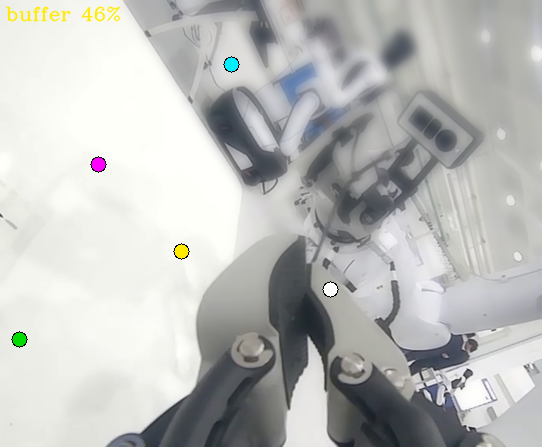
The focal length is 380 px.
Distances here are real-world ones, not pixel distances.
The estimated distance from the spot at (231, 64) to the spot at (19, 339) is 406 cm.
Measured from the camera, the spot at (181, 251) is 45 cm away.
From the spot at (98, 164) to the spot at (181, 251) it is 13 cm.
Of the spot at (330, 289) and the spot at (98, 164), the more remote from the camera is the spot at (98, 164).
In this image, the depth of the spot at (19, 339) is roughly 23 cm.
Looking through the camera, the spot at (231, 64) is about 394 cm away.
